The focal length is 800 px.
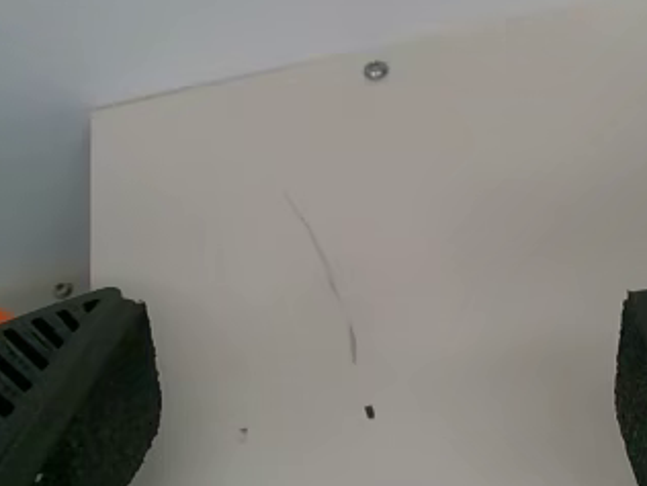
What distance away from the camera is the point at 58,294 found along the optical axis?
2.041ft

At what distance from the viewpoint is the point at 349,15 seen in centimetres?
46.4

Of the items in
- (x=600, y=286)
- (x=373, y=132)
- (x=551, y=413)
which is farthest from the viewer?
(x=373, y=132)

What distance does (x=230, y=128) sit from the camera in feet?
1.552

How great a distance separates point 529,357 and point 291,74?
226mm

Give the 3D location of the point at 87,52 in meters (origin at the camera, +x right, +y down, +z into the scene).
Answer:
(-0.129, -0.106, 0.465)

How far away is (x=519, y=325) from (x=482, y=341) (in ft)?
0.064

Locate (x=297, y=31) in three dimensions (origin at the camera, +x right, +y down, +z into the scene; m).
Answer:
(-0.014, -0.122, 0.469)

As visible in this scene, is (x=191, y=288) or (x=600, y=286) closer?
(x=600, y=286)

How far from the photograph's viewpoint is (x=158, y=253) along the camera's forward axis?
43.7cm

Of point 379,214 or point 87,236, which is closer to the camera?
point 379,214

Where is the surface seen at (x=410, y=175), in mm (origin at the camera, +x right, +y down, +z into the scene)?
(48, -37, 432)

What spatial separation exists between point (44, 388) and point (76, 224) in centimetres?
50.3

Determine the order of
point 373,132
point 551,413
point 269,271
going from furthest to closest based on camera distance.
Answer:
point 373,132 > point 269,271 > point 551,413

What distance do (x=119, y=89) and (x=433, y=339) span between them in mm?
244

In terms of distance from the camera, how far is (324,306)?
40.1cm

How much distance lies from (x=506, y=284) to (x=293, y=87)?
18.1cm

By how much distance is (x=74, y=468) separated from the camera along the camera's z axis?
0.097 metres

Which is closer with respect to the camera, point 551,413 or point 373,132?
point 551,413

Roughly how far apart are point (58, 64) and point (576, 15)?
302 millimetres

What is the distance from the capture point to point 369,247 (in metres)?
0.414

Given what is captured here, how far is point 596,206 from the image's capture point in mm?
399

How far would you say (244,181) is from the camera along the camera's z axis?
451 millimetres
